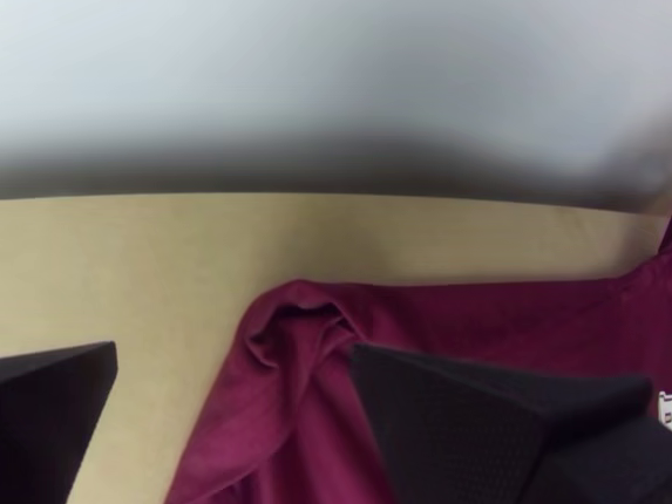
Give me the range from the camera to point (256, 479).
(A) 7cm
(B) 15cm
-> B
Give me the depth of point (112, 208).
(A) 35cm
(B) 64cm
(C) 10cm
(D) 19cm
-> D
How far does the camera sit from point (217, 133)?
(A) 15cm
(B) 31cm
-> B
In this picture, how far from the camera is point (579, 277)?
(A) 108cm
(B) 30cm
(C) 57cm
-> B
